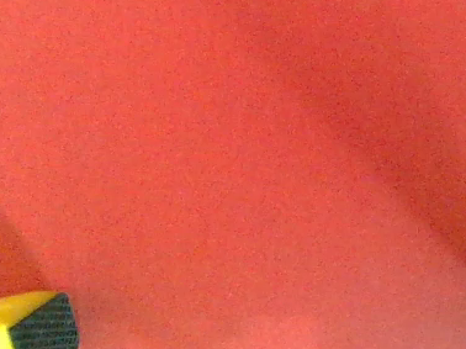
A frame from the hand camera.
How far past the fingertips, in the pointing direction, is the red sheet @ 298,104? The red sheet @ 298,104 lies ahead of the gripper tips, along the gripper axis, by 1.8 centimetres.
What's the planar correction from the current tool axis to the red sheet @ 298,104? The in-plane displacement from the gripper axis to the red sheet @ 298,104 amounts to 0.1 centimetres to the right and 3.7 centimetres up.
